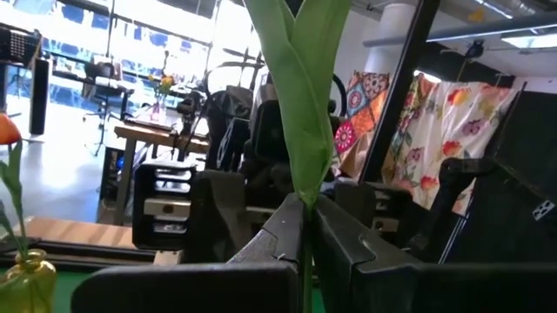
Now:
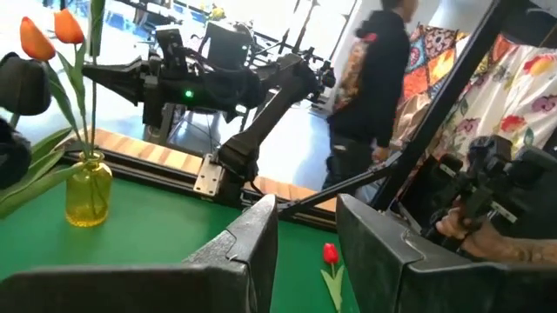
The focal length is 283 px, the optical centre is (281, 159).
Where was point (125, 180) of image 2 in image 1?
[72, 272]
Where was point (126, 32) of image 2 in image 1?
[75, 107]
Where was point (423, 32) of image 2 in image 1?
[360, 78]
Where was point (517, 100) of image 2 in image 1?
[449, 127]
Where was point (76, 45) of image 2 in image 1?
[9, 145]
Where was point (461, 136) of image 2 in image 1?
[412, 165]
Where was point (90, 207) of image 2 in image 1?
[29, 312]
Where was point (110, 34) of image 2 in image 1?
[57, 110]
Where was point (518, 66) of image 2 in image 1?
[443, 99]
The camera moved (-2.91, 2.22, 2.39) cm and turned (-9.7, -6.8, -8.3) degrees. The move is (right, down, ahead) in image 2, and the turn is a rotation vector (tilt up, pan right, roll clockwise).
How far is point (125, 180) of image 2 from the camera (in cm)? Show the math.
In image 1: (72, 272)
Lens distortion: small
With the camera's turn undone = (72, 272) rotated by (9.7, 6.8, 8.3) degrees = (118, 188)
Shift in y = 188 − 180 = 8 px, too small to triangulate
Depth by eye ≈ 61.4 cm
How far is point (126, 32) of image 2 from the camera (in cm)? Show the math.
In image 1: (75, 107)
Lens distortion: small
With the camera's turn undone = (75, 107) rotated by (9.7, 6.8, 8.3) degrees = (126, 35)
Shift in y = 35 − 32 = 3 px, too small to triangulate
Depth by eye ≈ 362.7 cm
